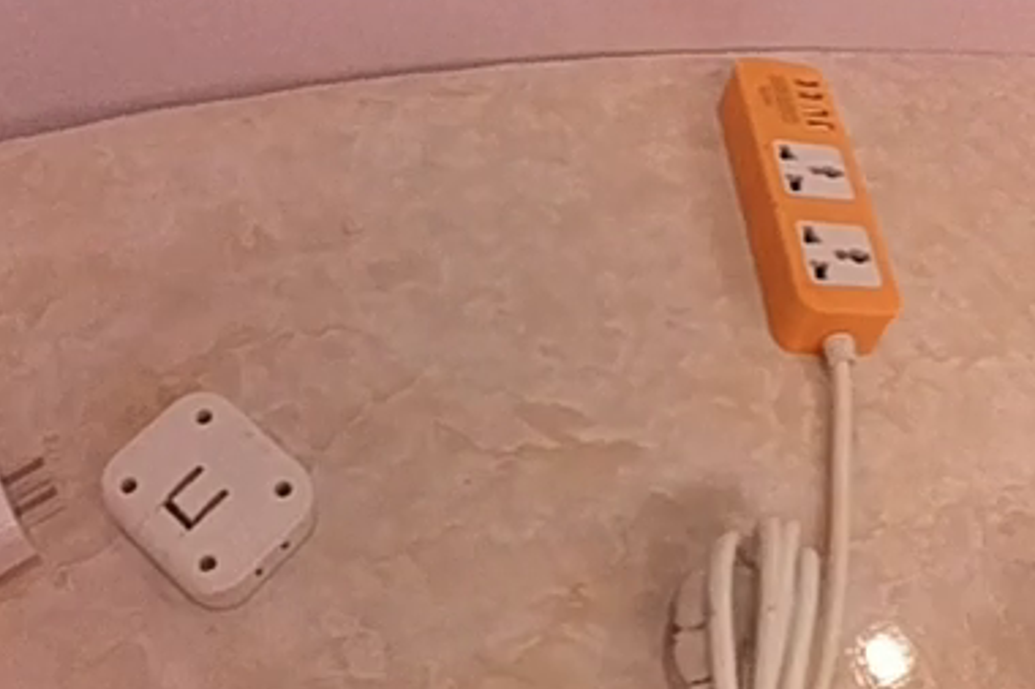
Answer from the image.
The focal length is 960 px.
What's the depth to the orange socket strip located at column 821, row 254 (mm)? 397
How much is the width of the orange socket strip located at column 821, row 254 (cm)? 5.7
